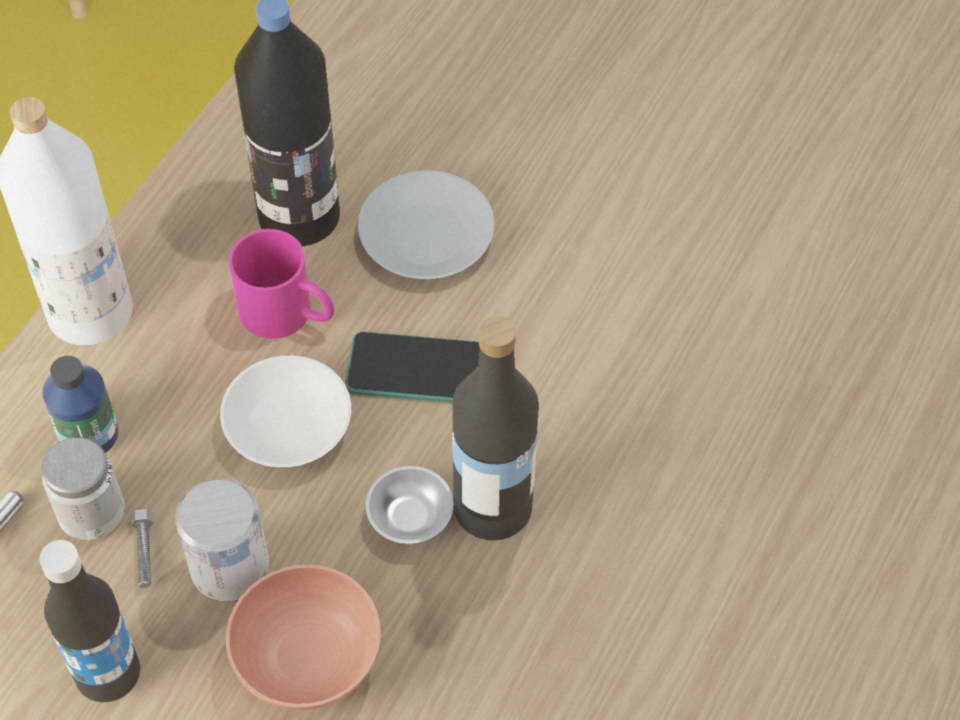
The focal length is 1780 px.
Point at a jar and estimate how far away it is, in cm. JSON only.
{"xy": [82, 488], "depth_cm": 161.7}
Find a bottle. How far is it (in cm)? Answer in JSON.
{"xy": [88, 626], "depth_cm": 148.5}
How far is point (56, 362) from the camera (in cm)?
166.3
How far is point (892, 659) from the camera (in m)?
1.63
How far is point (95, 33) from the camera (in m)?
3.19
